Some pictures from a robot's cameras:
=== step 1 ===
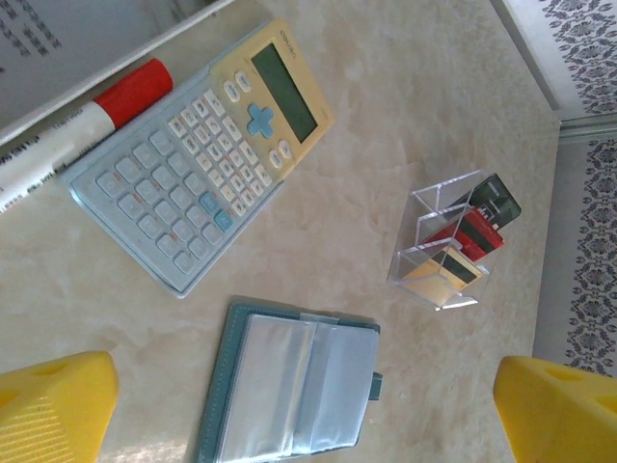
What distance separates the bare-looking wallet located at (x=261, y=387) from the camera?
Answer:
24.6 centimetres
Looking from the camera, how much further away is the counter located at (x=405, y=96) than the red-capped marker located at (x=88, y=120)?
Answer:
19.4 centimetres
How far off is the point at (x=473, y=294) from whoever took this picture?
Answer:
48.5 centimetres
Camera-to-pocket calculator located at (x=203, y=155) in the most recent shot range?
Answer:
19.8 centimetres
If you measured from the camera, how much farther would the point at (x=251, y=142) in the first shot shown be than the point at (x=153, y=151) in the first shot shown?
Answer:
3.9 centimetres
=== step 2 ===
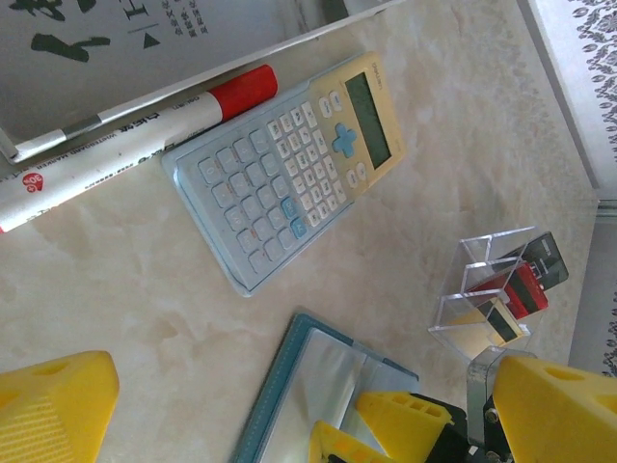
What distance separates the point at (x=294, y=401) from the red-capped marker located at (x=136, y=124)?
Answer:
17.9 centimetres
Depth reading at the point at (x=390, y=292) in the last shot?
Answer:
30.1 centimetres
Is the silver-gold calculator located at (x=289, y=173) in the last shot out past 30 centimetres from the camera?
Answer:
no
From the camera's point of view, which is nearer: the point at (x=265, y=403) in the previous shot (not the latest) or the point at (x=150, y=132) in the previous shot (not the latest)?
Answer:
the point at (x=150, y=132) in the previous shot (not the latest)
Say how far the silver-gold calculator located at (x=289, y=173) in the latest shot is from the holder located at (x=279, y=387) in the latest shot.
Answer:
12.5 centimetres
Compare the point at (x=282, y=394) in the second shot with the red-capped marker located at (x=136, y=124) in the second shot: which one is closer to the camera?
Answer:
the red-capped marker located at (x=136, y=124) in the second shot
